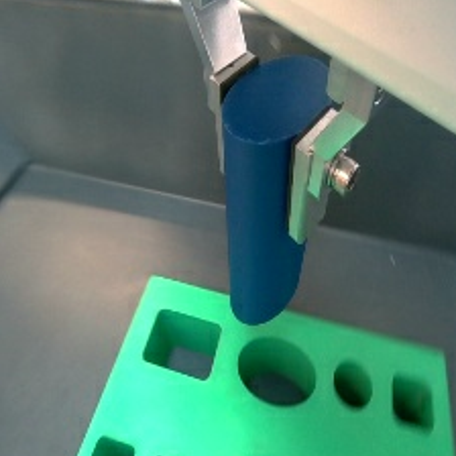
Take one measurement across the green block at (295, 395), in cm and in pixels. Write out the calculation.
Physical size ≈ 23.7 cm
Edges: (102, 395), (446, 395)
Size in the image = 446 - 102 = 344 px
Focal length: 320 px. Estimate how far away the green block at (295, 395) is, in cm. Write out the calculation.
Depth = focal length × physical size / size in the image = 320 × 23.7 / 344 = 22.0 cm
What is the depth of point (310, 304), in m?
0.310
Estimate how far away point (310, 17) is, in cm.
7.9
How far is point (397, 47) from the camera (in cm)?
6.8
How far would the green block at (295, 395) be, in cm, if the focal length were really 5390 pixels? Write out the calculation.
Depth = focal length × physical size / size in the image = 5390 × 23.7 / 344 = 371.3 cm
